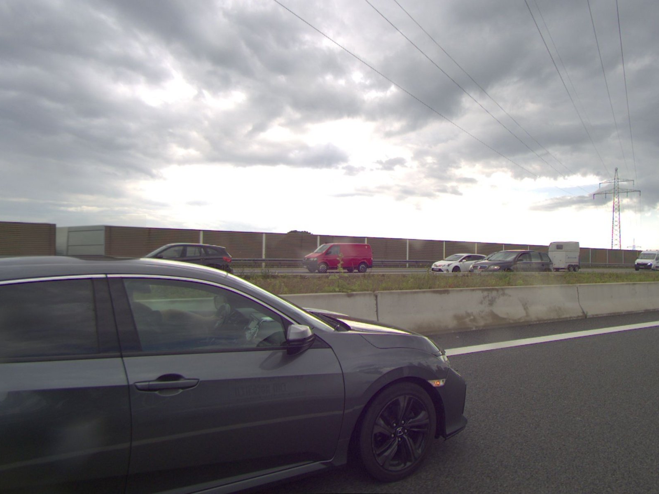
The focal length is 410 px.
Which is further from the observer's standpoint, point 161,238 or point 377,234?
point 377,234

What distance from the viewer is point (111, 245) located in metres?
29.7

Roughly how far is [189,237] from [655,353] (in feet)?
99.9

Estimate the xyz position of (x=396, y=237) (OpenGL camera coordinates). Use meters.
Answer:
(6.82, 0.88, -40.63)

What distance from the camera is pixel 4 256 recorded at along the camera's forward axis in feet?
53.8

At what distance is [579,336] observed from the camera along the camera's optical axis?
708 cm

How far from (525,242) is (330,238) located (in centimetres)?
2837

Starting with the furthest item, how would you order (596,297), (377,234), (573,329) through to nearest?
1. (377,234)
2. (596,297)
3. (573,329)

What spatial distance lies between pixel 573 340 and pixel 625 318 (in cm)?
364

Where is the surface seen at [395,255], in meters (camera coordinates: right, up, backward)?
(6.67, -0.78, -40.51)

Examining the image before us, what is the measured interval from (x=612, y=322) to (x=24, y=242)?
32009 millimetres

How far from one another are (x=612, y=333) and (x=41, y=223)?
105ft

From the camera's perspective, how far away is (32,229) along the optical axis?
27.8 metres

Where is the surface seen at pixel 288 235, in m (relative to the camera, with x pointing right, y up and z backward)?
(-3.54, 1.00, -35.54)

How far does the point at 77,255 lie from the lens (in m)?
26.9

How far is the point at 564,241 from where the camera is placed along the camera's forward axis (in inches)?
1491

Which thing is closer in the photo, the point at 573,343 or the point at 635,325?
the point at 573,343

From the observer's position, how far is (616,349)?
6.16 m

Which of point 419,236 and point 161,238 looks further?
point 419,236

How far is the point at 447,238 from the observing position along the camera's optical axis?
43.9 metres

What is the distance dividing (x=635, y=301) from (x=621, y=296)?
0.57m

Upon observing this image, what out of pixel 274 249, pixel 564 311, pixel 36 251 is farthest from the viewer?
pixel 274 249

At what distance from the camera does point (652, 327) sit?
316 inches
